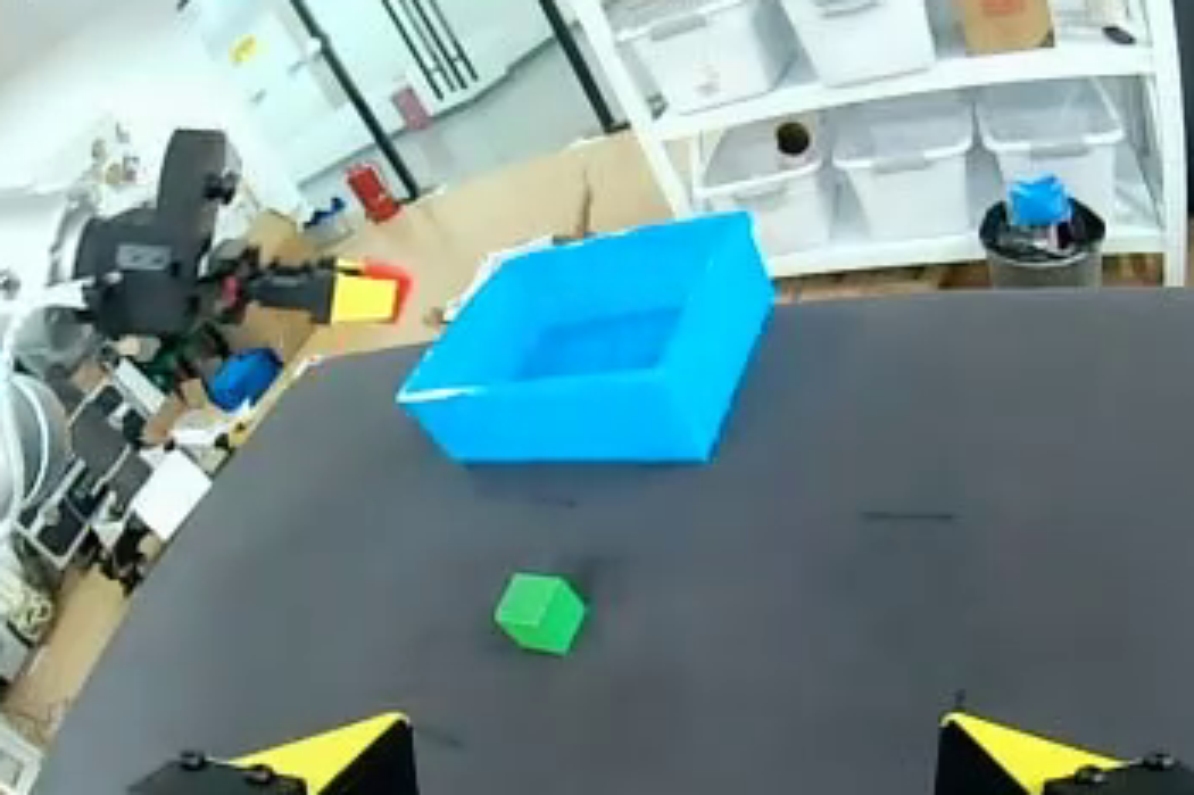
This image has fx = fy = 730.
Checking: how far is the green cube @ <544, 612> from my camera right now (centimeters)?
34.8 cm

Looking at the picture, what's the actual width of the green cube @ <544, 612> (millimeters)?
46 mm

